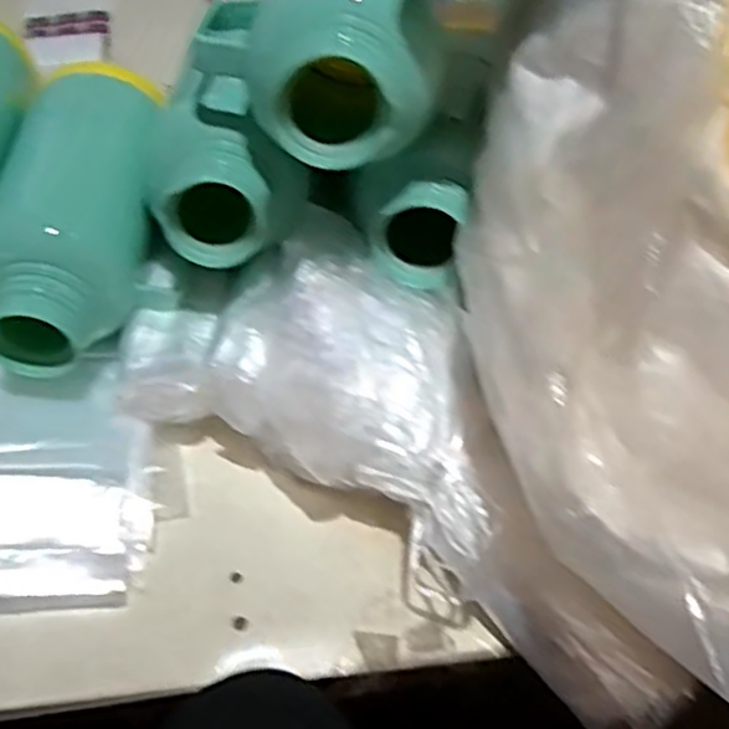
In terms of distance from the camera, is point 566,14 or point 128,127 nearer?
point 566,14

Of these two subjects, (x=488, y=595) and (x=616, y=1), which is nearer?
(x=616, y=1)

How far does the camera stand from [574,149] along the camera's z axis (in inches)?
19.82

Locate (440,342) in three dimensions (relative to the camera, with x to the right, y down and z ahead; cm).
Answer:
(4.8, -1.5, 57.2)

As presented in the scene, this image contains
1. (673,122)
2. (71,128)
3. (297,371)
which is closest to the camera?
(673,122)

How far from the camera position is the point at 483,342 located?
53.4cm

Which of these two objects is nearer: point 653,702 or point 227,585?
point 653,702

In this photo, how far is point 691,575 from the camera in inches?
17.09

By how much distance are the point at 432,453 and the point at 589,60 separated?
0.823 feet

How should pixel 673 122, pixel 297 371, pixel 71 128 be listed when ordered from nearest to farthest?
pixel 673 122
pixel 297 371
pixel 71 128

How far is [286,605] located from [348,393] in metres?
0.15

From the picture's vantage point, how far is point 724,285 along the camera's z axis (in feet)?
1.64

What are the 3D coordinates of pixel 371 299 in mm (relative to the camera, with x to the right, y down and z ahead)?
(4, -43, 567)

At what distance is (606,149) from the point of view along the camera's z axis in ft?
1.61

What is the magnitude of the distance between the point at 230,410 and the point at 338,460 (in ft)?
0.27

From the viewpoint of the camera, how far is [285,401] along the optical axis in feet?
1.78

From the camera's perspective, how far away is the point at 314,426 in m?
0.54

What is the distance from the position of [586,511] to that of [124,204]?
1.219 ft

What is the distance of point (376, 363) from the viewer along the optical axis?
554 mm

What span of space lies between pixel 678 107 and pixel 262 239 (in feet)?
0.87

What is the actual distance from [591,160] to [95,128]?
1.100 feet

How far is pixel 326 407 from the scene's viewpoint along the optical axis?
53.7 cm

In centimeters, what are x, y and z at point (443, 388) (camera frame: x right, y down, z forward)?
(4.9, 1.5, 55.4)
